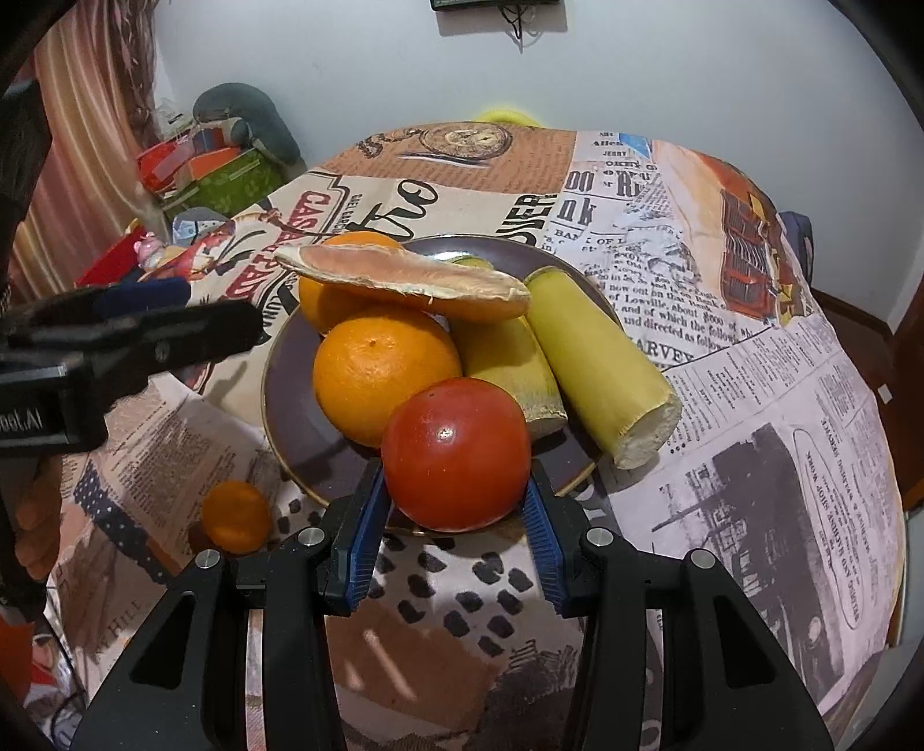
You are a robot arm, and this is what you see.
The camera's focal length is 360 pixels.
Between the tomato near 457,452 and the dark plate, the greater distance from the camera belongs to the dark plate.
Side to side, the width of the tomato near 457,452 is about 4.3cm.
